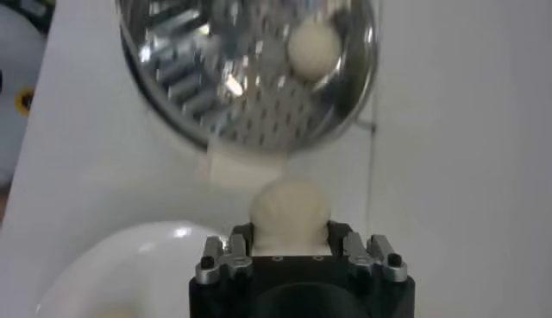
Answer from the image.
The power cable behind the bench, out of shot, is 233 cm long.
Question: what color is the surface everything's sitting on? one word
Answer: White

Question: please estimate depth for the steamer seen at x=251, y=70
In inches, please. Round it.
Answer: The depth is 14 inches.

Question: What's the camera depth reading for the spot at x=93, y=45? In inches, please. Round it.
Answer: Around 17 inches.

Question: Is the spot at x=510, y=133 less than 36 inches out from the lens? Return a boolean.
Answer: true

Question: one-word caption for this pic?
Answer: Gripper

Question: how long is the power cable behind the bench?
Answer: 233 cm

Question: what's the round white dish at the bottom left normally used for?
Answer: It's normally used for holding or serving food.

